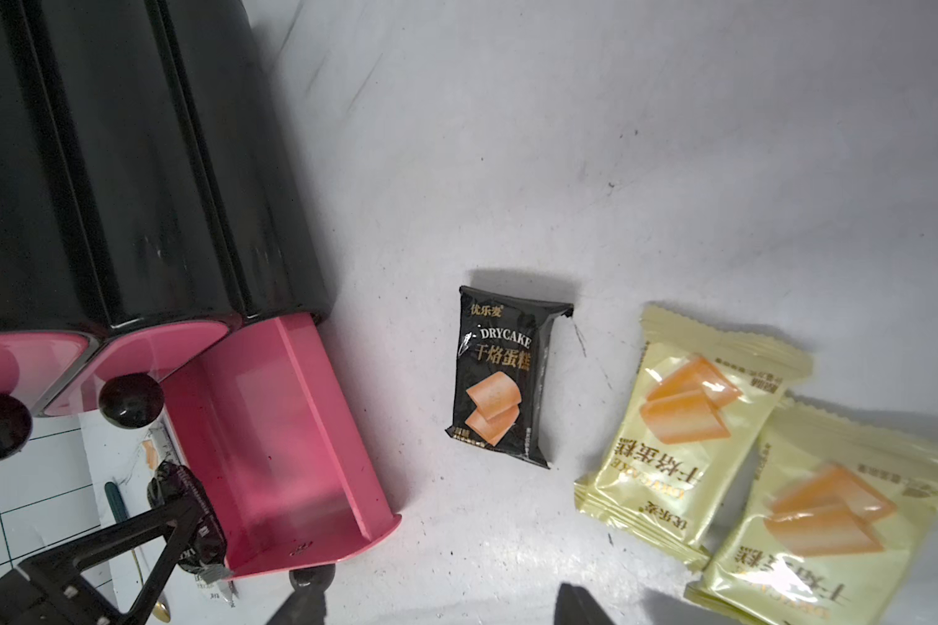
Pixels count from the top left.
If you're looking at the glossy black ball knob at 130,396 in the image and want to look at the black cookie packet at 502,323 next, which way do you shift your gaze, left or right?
right
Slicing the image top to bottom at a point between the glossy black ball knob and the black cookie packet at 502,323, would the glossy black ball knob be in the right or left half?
left
